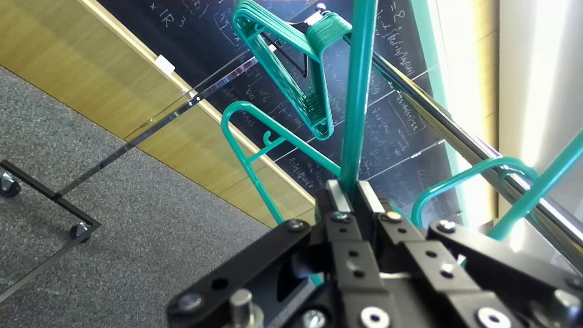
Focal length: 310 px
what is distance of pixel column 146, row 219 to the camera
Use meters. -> Maybe 2.114 m.
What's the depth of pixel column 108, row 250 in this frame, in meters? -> Somewhere near 1.743 m.
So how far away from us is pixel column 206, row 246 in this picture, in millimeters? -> About 2556 mm from the camera.
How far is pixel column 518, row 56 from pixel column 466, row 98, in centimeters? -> Roughly 52.7 cm.
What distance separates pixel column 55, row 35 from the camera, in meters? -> I'd say 1.695 m.
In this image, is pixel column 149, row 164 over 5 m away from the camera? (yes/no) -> No.
